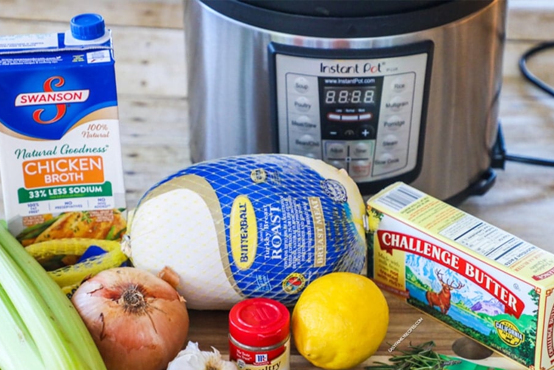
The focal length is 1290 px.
The poultry seasoning jar has a depth from the camera of 88.4 centimetres.
To grasp the yellow onion, the gripper must open about 8.1 centimetres.
The width of the lemon is 6.6 centimetres.
The scene depth at the butter box is 92.1 centimetres.
